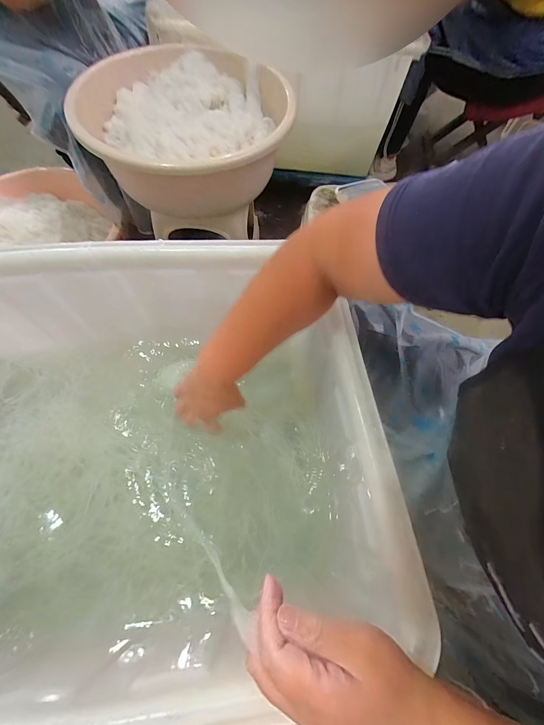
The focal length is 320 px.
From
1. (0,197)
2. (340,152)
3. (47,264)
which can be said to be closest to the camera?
(47,264)

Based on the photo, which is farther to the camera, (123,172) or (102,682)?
(123,172)

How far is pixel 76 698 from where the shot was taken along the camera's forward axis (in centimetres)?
26.3

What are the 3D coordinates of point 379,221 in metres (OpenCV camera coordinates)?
(0.085, -0.111, 0.250)

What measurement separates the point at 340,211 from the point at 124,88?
0.810 m

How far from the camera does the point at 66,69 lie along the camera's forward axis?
723mm

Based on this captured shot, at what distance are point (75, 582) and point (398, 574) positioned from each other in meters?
0.451

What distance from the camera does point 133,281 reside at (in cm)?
48.7

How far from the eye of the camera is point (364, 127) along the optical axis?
969 mm

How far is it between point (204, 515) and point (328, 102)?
1053mm

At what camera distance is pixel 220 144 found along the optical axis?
0.689 metres

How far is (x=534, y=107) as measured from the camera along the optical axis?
1064mm

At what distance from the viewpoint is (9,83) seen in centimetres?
73.9

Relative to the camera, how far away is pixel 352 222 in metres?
0.263

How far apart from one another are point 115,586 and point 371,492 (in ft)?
1.306

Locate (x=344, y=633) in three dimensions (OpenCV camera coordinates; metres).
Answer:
(0.050, 0.185, 0.216)

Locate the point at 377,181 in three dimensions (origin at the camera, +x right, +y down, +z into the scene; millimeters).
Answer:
(257, -440, 770)

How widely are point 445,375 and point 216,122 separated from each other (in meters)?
0.698

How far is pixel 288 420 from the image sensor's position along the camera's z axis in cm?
59.1

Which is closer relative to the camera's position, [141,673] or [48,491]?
[141,673]

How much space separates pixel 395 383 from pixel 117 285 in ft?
1.426

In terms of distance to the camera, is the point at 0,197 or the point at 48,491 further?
the point at 0,197

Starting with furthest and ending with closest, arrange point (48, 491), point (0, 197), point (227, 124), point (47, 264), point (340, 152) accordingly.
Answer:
point (340, 152)
point (0, 197)
point (227, 124)
point (48, 491)
point (47, 264)
